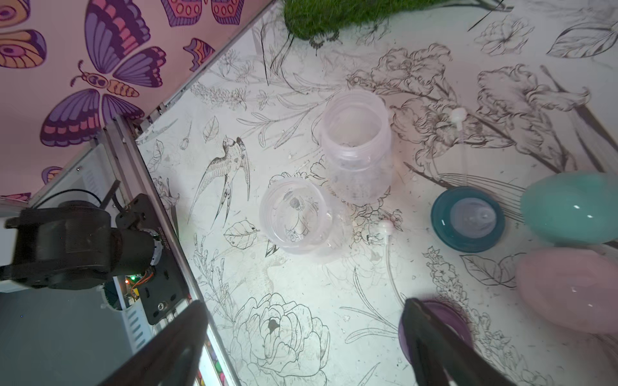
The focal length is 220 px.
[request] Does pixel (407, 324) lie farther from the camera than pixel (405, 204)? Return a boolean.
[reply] False
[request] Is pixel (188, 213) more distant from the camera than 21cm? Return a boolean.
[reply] True
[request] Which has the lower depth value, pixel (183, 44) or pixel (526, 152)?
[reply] pixel (526, 152)
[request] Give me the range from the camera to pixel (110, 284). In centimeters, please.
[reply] 35.4
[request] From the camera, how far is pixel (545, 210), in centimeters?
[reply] 21.2
